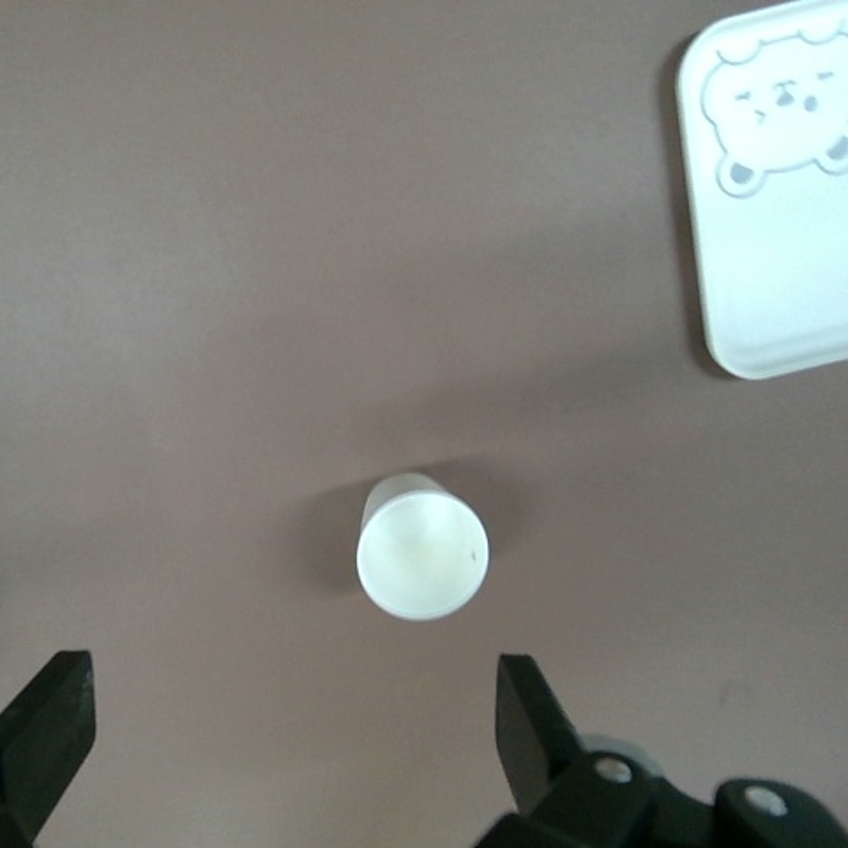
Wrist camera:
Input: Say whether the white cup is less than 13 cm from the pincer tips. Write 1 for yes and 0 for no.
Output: 0
